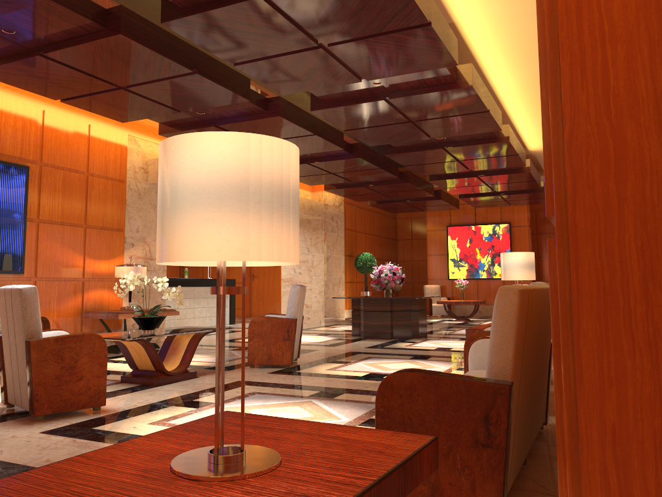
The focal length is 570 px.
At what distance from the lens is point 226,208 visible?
3.98 feet

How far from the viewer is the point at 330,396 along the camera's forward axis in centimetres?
493

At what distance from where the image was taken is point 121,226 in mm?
9269

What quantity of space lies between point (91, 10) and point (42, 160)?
3.47 m

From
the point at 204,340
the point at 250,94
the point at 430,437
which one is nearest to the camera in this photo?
the point at 430,437

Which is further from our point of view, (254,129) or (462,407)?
(254,129)

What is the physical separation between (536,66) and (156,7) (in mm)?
5432

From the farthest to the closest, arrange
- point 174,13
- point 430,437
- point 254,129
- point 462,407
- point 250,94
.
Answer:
point 254,129
point 250,94
point 174,13
point 462,407
point 430,437

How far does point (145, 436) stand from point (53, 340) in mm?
3000

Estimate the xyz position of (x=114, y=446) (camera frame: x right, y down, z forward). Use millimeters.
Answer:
(-553, 564, 1461)

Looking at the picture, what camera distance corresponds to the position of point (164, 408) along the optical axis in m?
4.47

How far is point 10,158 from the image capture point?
7594mm

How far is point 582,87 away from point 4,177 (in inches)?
309

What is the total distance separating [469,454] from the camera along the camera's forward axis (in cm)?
222

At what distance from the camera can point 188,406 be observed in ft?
14.9

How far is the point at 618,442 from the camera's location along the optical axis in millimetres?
1115

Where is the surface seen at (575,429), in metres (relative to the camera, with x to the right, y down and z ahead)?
(0.50, 0.42, 1.18)

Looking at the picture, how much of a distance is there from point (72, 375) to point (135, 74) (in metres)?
3.48

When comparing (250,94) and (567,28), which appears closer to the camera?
(567,28)

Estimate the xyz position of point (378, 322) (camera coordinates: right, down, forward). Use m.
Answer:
(0.85, 1.73, 10.23)

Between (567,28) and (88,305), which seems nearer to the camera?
(567,28)

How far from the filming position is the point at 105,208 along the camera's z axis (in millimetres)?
8971

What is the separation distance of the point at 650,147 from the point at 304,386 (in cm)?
468
